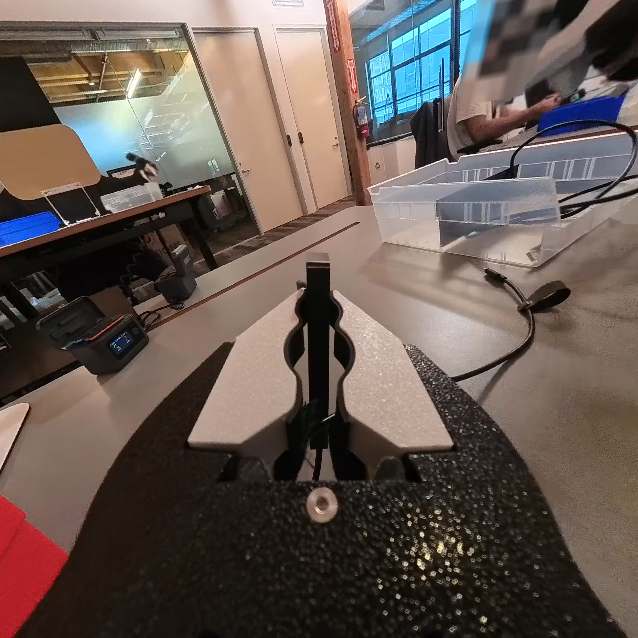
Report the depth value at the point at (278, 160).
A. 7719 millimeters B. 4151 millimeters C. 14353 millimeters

B. 4151 millimeters

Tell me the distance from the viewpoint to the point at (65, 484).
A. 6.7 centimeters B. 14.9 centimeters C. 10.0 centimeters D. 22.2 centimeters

D. 22.2 centimeters

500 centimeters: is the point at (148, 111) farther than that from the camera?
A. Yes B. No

B. No

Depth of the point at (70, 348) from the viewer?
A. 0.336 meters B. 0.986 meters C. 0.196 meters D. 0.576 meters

A. 0.336 meters

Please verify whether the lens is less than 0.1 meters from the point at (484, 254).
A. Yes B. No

B. No

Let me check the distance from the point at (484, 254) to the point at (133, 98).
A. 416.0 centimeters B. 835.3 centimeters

A. 416.0 centimeters

